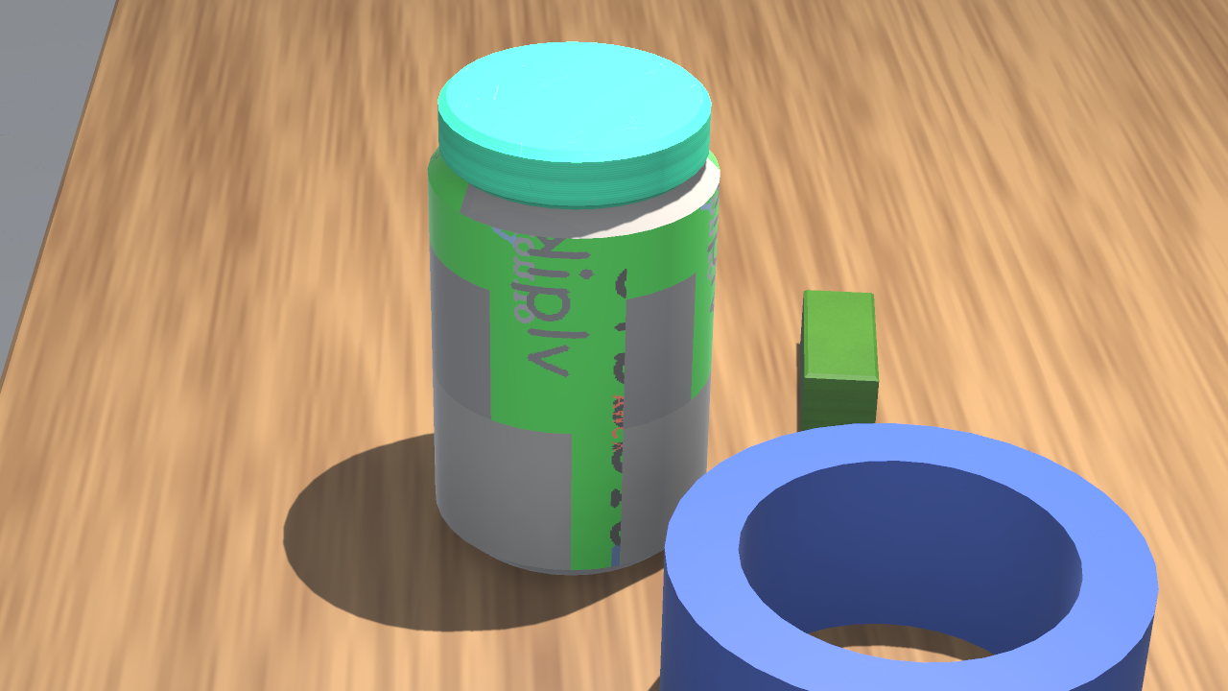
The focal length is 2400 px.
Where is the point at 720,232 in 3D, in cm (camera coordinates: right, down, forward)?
(3.4, -3.6, 76.3)

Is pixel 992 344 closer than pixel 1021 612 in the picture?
No

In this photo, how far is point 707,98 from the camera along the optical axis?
22.43 inches

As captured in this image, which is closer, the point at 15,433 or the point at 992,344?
the point at 15,433

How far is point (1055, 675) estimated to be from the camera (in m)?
0.50

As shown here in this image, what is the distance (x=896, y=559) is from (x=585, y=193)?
0.390 feet

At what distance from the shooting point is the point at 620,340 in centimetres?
56.4

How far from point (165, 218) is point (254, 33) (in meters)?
0.15

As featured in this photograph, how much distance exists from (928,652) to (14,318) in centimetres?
198.6

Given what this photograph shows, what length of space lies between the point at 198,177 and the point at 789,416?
0.767ft

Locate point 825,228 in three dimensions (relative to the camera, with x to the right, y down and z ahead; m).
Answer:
(0.068, -0.037, 0.766)

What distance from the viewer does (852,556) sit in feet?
1.90

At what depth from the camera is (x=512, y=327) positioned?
56.3cm

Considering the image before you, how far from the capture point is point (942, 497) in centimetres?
56.7

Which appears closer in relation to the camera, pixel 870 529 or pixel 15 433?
pixel 870 529

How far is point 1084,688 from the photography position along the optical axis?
1.625 feet

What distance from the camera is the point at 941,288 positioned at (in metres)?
0.73
